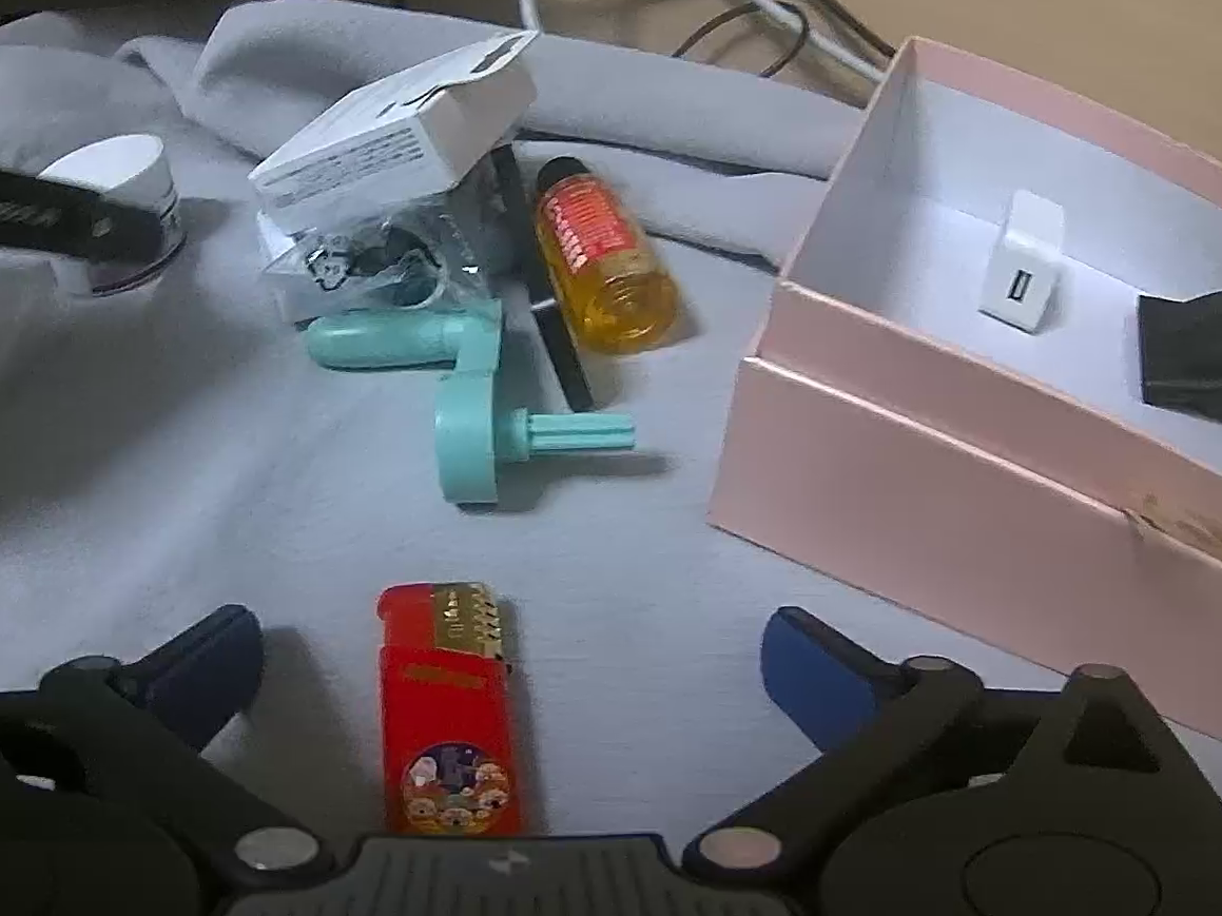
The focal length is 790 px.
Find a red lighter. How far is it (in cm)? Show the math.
Location: (450, 720)
Endpoints: (379, 715), (512, 705)
Apparent size = √((512 - 379)² + (715 - 705)²) = 133 px
True size ≈ 2.5 cm
Distance = focal length · true size / apparent size = 790 · 2.5 / 133 = 14.8 cm
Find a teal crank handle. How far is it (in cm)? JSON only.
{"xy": [487, 416], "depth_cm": 17.2}
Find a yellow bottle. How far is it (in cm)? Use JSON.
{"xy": [602, 258], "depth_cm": 21.5}
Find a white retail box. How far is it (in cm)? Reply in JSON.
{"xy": [403, 138], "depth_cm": 19.3}
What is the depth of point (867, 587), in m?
0.164
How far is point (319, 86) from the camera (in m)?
0.304
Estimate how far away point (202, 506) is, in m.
0.186
